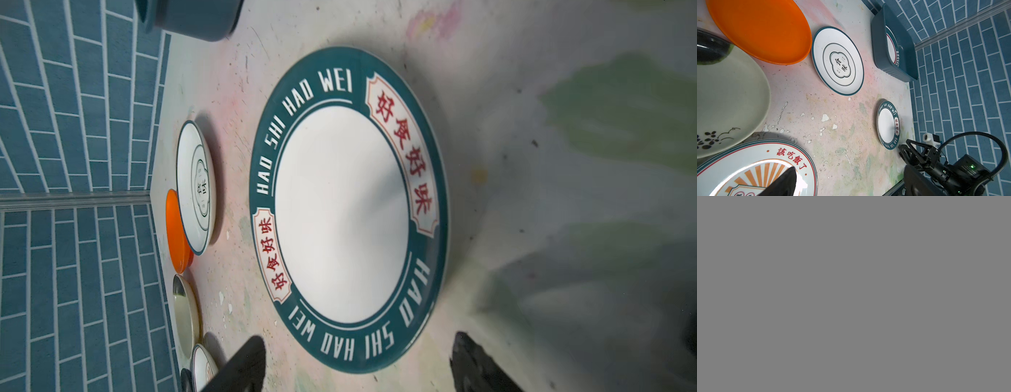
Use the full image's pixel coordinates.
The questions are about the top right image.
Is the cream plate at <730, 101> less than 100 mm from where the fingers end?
No
